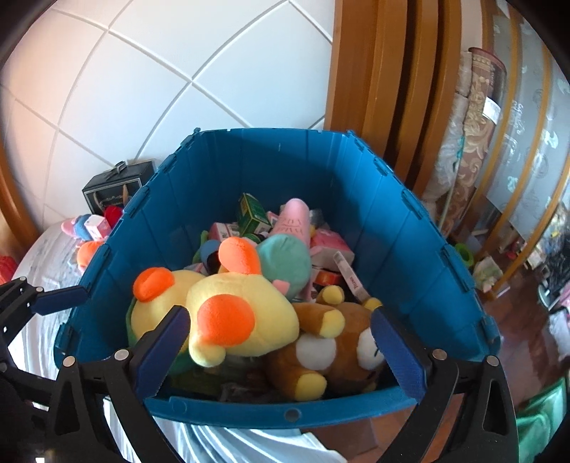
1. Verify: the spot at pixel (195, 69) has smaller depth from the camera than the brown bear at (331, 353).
No.
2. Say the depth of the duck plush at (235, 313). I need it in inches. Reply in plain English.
Seen from the camera, the duck plush at (235, 313) lies at a depth of 5.2 inches.
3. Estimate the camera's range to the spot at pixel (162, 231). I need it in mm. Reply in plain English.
The camera sees the spot at pixel (162, 231) at a depth of 299 millimeters.
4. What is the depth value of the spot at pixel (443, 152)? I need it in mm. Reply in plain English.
In camera coordinates, the spot at pixel (443, 152) has a depth of 651 millimeters.
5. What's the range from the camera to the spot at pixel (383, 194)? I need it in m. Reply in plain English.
The distance from the camera to the spot at pixel (383, 194) is 0.337 meters.
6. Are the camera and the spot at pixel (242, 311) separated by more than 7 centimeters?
Yes.
